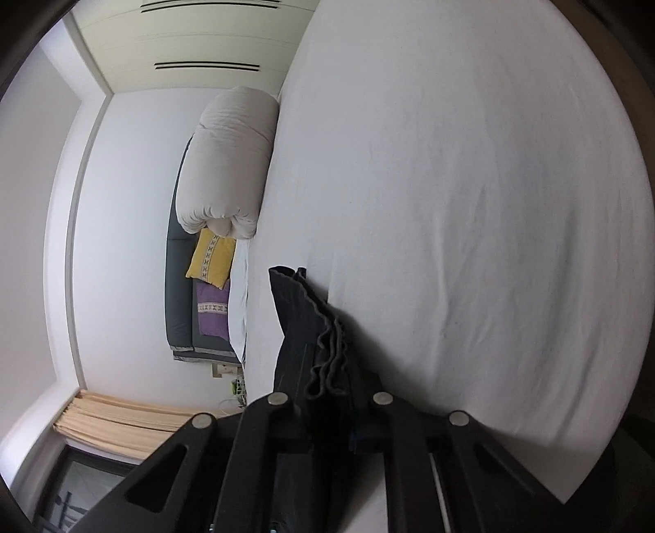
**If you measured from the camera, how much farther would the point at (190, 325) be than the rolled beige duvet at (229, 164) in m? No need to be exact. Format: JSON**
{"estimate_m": 0.9}

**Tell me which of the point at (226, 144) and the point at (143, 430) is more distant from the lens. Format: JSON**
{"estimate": "point at (143, 430)"}

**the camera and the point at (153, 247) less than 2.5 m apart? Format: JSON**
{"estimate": true}

